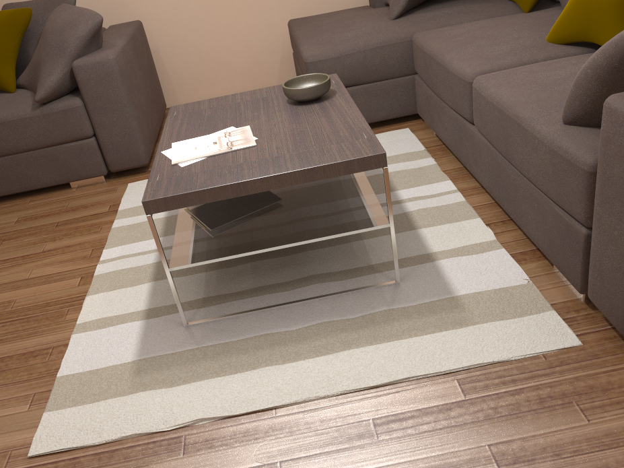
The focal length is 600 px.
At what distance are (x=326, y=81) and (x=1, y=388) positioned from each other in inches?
70.7

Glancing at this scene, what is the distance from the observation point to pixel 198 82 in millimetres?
4970

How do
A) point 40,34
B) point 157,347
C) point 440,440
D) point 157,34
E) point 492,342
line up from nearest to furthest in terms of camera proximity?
point 440,440 → point 492,342 → point 157,347 → point 40,34 → point 157,34

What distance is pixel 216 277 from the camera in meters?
2.58

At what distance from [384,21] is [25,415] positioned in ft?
9.85

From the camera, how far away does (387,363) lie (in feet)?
6.42

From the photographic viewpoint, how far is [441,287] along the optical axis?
226cm

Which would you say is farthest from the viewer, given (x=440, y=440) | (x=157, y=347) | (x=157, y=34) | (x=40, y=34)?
(x=157, y=34)

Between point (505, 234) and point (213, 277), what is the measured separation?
1.26 metres

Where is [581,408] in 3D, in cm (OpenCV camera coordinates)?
(76, 49, 169)

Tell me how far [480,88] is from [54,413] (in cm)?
209

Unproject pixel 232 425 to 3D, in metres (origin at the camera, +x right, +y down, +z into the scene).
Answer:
(-0.25, 0.59, 1.84)

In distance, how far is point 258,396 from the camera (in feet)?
6.28

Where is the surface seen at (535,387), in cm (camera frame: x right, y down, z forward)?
(66, 46, 178)

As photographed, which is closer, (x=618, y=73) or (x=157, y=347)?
(x=618, y=73)

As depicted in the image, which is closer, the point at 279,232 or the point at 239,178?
the point at 239,178

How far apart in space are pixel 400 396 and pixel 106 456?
92 cm

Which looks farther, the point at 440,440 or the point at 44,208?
the point at 44,208

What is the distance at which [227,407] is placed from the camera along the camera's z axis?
1.90 meters

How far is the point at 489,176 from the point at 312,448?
60.0 inches

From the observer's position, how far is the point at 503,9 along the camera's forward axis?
143 inches

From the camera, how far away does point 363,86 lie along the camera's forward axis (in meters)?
3.65

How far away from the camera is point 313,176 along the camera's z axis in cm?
206
